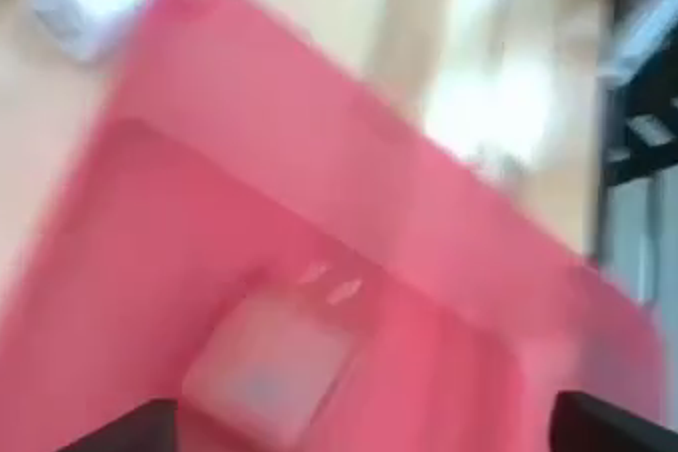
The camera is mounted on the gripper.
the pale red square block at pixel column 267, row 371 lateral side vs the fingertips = left
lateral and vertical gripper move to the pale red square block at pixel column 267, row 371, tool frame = 1.0 in to the left, then 1.5 in down
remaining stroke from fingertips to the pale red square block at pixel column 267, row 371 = 4.1 in
